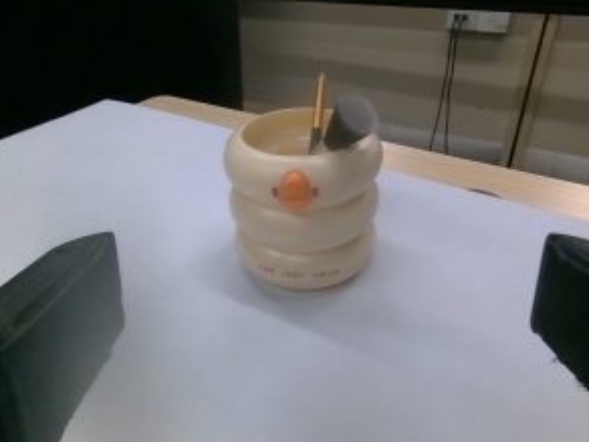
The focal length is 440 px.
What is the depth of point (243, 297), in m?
0.299
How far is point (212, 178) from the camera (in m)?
0.441
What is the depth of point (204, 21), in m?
1.335
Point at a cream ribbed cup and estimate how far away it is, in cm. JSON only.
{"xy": [305, 196], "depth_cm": 24.8}
